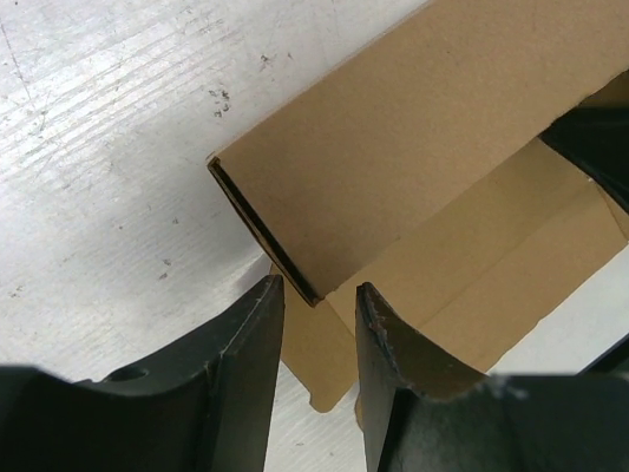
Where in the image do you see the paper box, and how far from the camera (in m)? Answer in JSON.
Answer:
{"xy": [431, 149], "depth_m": 0.135}

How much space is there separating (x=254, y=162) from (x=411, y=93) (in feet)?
0.162

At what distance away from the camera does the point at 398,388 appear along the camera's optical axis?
67 mm

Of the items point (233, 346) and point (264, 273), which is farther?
point (264, 273)

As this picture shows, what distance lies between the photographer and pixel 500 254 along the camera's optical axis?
0.266 metres

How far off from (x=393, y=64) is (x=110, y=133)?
0.406 ft

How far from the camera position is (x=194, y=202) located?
0.210 meters

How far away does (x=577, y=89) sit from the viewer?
140 mm

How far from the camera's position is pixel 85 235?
200mm

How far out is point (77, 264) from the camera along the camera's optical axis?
202 mm

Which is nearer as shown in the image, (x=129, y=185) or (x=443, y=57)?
(x=443, y=57)

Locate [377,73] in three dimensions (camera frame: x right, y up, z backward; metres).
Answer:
(0.018, 0.046, -0.132)

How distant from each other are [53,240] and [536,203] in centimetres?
25.0

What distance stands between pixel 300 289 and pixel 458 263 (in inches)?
5.88

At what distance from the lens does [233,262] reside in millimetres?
221

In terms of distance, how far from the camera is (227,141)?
0.208m

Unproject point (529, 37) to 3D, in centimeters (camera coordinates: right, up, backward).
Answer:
(6.5, 6.0, -13.7)
